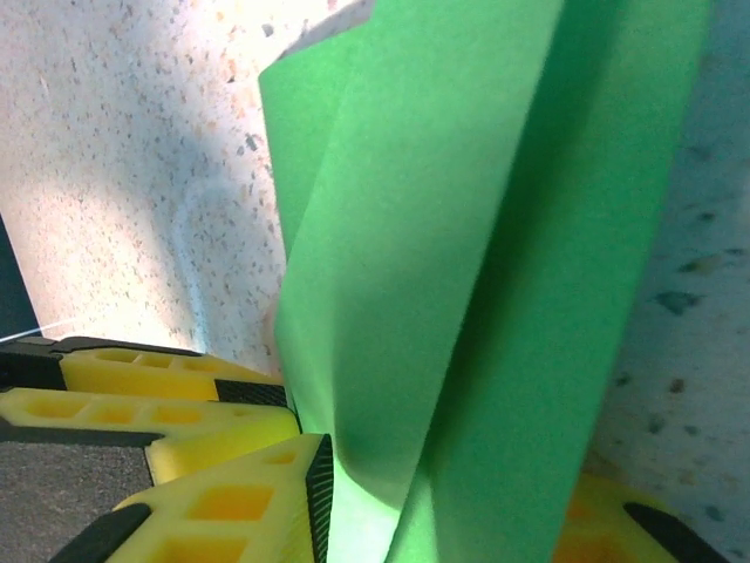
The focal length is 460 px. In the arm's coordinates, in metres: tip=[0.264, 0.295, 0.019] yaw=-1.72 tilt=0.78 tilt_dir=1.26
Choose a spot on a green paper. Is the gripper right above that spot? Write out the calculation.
Green paper: pixel (568, 246)
Going straight down, the gripper lands at: (383, 456)
Error right in the image ≈ 0.032 m
Error up in the image ≈ 0.049 m
Image right, in the arm's axes = (cos(yaw), sin(yaw)) = (cos(-1.72), sin(-1.72)) = (-0.149, -0.989)
Image up, in the arm's axes = (-sin(yaw), cos(yaw)) = (0.989, -0.149)
Move = error right * image right + error up * image up = 0.032 * (-0.149, -0.989) + 0.049 * (0.989, -0.149) = (0.044, -0.039) m
Target = tip + move = (0.264, 0.295) + (0.044, -0.039) = (0.308, 0.256) m
Distance to move = sqrt(0.044^2 + (-0.039)^2) = 0.059 m
Lined up (within 0.02 m)? 0.059 >= 0.02, so no
